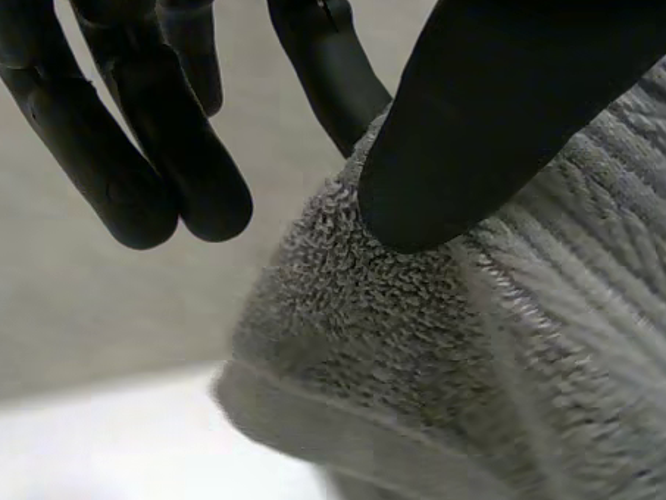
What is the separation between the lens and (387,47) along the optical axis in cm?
62.8

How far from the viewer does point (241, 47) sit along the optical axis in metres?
0.553

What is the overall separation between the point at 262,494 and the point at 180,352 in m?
0.210

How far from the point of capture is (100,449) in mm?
444

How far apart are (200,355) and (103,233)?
16.0 centimetres

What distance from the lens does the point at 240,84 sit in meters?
0.558

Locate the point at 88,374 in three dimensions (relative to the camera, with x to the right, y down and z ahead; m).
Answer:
(-0.234, 0.119, 0.533)

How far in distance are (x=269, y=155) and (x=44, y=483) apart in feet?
1.164

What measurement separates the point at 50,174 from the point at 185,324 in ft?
0.635

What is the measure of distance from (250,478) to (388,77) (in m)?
0.433

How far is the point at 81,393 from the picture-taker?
527 mm

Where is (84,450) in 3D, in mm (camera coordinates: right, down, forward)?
(-197, 160, 441)

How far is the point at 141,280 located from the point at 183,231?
61 millimetres

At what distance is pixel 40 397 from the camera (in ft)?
1.684

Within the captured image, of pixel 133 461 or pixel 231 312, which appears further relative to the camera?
pixel 231 312

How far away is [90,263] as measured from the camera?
0.518 m

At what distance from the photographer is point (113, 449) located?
44.5 centimetres

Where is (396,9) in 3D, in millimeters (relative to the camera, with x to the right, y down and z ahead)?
(67, -258, 625)

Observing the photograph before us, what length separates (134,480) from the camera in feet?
1.350
